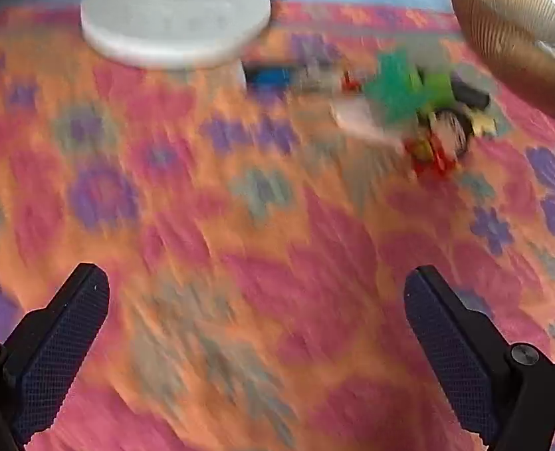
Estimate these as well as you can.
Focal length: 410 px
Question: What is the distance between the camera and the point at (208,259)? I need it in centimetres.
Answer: About 17.8 centimetres from the camera.

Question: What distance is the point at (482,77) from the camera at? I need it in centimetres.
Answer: Estimated at 31.7 centimetres.

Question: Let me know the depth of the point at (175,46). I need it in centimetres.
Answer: I'd estimate 24.5 centimetres.

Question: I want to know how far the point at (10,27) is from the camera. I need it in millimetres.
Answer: It's 246 millimetres away.

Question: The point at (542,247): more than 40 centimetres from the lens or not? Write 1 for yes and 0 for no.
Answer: 0

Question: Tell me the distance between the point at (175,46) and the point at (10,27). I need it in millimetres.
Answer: Approximately 150 millimetres.

